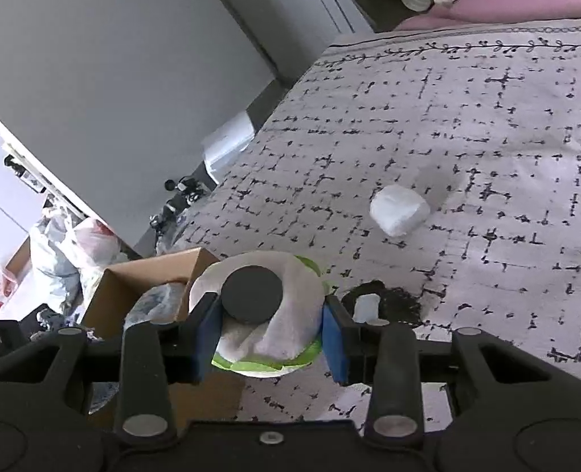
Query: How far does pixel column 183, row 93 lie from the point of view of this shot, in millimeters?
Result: 1452 mm
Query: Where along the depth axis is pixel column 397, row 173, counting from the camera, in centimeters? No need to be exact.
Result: 42 cm
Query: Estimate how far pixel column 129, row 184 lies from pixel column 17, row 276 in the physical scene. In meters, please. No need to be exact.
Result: 1.34 m
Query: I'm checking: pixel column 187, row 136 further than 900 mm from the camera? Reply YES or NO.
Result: YES
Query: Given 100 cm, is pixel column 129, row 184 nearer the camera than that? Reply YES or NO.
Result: NO
